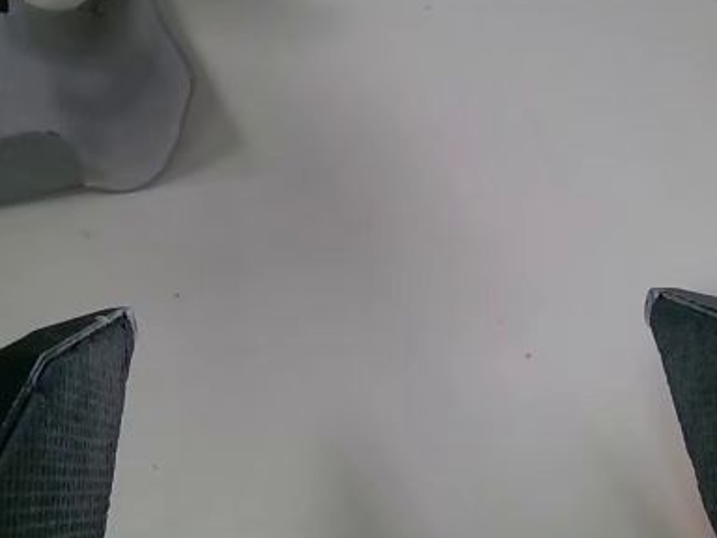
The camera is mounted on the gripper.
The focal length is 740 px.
I'm wondering how far the spot at pixel (234, 79) is from the spot at pixel (53, 99). [centimeters] Just the number. 8.6
I'm wondering how far the spot at pixel (297, 531) is from the spot at pixel (152, 116). [centimeters] Just the number. 20.1
I'm wondering how far the spot at pixel (676, 363) is from the spot at pixel (124, 225). [centimeters] Just the number. 22.7
